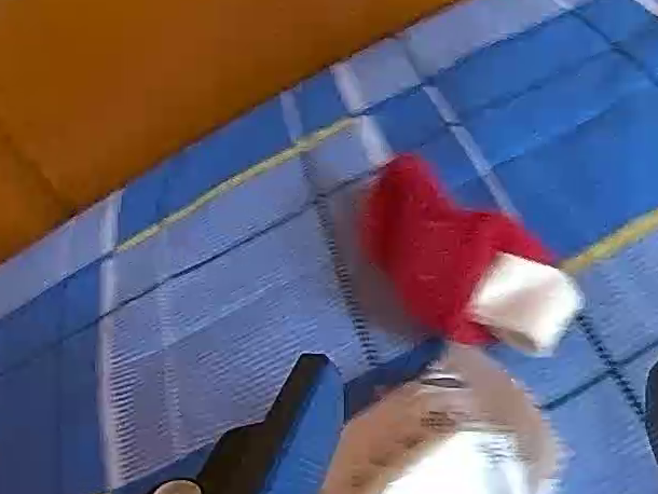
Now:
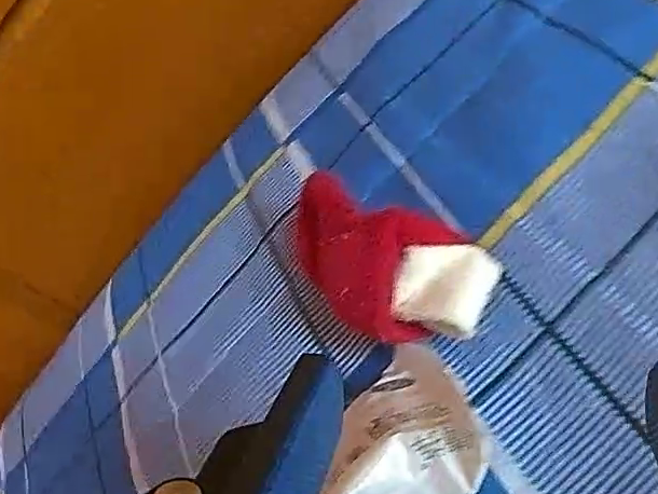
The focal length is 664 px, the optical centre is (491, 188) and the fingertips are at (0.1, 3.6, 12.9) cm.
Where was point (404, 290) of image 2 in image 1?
[486, 292]
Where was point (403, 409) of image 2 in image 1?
[462, 408]
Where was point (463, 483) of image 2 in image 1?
out of view
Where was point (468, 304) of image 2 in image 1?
[547, 324]
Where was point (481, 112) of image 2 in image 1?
[579, 149]
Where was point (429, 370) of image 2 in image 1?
[487, 377]
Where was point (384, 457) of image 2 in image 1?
[442, 450]
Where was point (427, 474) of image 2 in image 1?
[488, 477]
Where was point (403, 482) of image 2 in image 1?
[459, 480]
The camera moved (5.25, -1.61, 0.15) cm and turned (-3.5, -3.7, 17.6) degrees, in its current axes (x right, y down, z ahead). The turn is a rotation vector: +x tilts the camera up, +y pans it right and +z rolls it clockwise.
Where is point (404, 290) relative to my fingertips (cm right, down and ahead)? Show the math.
Match in image 1: (486, 292)
Lens distortion: small
With the camera's turn undone = (486, 292) rotated by (3.5, 3.7, -17.6) degrees = (554, 242)
Parallax in x = 554 - 404 = 150 px
Pixels from centre = 554 - 491 = 63 px
Depth = (focal length · move right - pixels from centre · move ahead) / parallax = (664 · 5.25 - 63 · 0.15) / 150 = (3486 - 9.45) / 150 = 3476.55 / 150 = 23.2 cm
Right of the camera = (x - centre x) · depth / focal length = (404 - 491) · 23.2 / 664 = -3.0 cm
Down from the camera = (y - centre y) · depth / focal length = (290 - 188) · 23.2 / 664 = 3.6 cm
Offset = (right, down, depth) - fingertips = (-3.0, 3.6, 23.2) - (0.1, 3.6, 12.9) = (-3.1, 0.0, 10.3) cm
Between the fingers? no
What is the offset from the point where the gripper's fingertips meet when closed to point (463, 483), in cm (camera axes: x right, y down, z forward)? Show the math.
Match in image 1: out of view, so can't triangulate
Estimated depth ≈ 18.3 cm
Right of the camera ≈ -0.8 cm
Down from the camera ≈ 8.8 cm
Offset = (right, down, depth) - fingertips = (-0.8, 8.8, 18.3) - (0.1, 3.6, 12.9) = (-0.9, 5.2, 5.4) cm
Between the fingers? no
